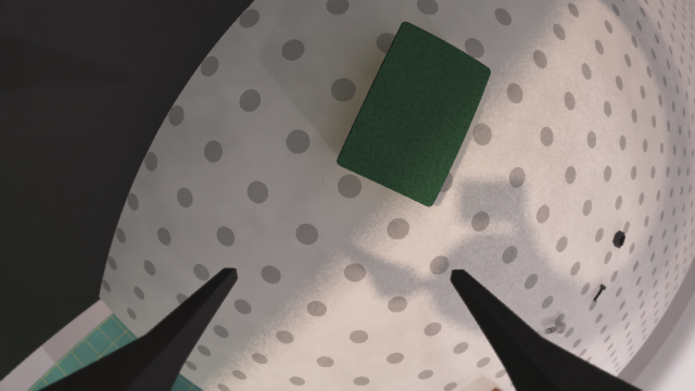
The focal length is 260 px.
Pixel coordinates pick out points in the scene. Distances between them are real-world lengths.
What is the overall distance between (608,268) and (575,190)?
16.2cm

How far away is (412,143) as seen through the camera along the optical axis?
15.9 cm

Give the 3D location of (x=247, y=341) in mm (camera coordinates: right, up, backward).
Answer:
(-108, -158, -239)

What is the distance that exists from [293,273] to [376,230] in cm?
8.1

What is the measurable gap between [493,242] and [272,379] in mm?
288

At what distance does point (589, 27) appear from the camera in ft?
0.533

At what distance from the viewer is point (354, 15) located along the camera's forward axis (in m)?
0.176

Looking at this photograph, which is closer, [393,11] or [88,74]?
[88,74]

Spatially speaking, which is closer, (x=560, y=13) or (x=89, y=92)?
(x=89, y=92)

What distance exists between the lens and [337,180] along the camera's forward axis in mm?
203

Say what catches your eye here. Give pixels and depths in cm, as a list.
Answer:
- bolt (556, 328): 22.6 cm
- nut (619, 239): 20.2 cm
- sponge (415, 115): 15.6 cm

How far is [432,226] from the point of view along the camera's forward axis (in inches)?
8.25

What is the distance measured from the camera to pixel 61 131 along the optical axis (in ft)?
0.289

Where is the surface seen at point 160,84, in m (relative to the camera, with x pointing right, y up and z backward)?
(-0.146, 0.087, -0.156)

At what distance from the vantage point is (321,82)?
188 mm

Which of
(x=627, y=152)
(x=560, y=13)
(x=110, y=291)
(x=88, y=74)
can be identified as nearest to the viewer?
(x=88, y=74)

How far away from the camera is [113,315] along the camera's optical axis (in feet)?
1.116

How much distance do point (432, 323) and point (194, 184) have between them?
0.852ft
